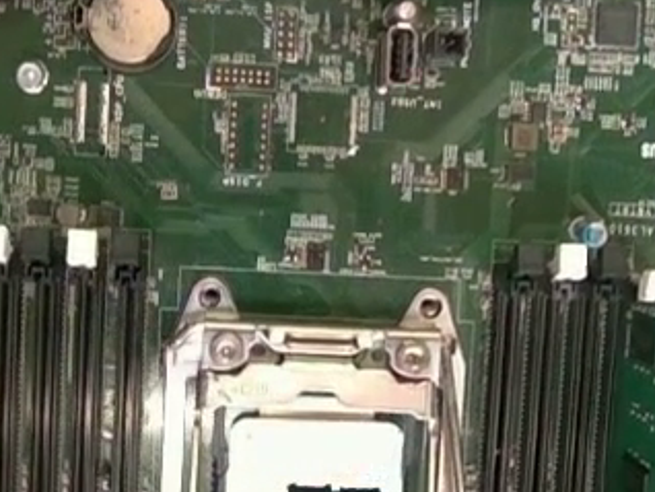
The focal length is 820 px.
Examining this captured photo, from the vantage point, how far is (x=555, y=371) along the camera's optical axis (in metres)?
0.21

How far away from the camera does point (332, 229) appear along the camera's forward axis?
20.8cm

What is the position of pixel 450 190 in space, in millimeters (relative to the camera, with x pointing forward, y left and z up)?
(210, -31, 14)

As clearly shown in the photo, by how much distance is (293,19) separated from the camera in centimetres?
20.3

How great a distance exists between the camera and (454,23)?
0.21 m

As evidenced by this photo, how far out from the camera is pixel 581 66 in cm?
21.1

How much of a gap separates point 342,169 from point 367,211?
0.040 ft

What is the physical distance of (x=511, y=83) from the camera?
8.25 inches

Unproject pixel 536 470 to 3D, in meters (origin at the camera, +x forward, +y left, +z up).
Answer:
(0.217, -0.054, -0.058)

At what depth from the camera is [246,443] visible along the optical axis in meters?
0.20

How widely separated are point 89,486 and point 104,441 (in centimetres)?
1.2

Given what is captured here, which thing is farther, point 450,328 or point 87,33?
point 450,328

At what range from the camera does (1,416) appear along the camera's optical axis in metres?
0.20

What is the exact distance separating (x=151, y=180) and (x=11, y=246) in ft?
0.12

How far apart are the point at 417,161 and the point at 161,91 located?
6.7 cm

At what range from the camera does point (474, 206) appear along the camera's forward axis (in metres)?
0.21

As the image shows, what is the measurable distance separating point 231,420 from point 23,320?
5.8cm

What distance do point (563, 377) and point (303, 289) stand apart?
71 millimetres

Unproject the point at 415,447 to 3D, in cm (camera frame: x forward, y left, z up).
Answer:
(21.0, -2.2, -5.1)

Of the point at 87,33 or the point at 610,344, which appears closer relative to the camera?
the point at 87,33
